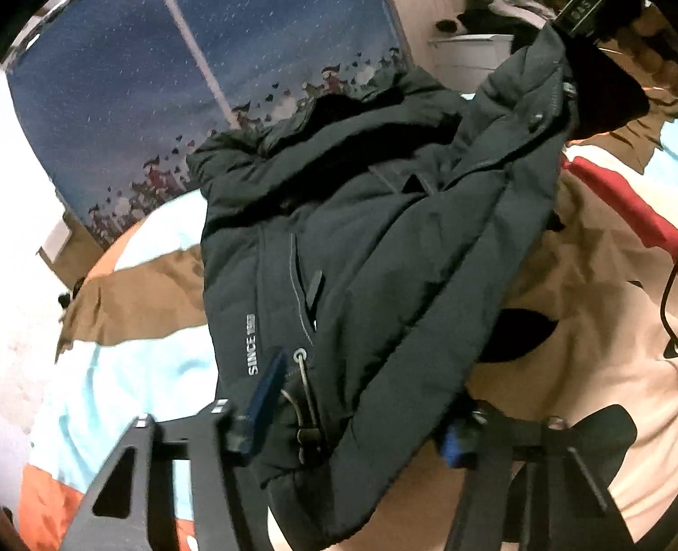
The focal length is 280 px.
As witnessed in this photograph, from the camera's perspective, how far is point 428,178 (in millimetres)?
249

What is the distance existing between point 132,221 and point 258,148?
84.1 centimetres

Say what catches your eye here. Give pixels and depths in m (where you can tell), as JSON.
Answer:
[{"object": "patchwork quilt", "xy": [135, 383], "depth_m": 0.236}, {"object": "black cable", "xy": [673, 272]}, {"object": "large dark padded jacket", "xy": [392, 229]}, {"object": "white bin", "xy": [471, 53]}]

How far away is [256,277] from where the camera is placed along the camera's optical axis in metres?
0.226

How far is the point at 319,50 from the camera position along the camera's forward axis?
76.2 centimetres

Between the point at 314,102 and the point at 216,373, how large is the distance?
0.380m

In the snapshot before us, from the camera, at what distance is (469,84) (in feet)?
2.918

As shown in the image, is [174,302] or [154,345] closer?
[154,345]

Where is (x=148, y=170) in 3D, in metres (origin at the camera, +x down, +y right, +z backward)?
(-0.383, -0.696, -0.774)

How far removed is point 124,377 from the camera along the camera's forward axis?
235 mm

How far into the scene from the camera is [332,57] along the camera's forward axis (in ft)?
2.609

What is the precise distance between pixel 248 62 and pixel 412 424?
105.5 centimetres

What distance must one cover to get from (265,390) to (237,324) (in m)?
0.120

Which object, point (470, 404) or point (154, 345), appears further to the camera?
point (154, 345)

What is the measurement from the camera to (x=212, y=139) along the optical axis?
418mm

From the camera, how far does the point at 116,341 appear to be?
0.260 meters

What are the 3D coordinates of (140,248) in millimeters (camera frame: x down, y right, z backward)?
(-45, -318, -358)

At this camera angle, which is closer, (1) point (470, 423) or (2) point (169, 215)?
(1) point (470, 423)
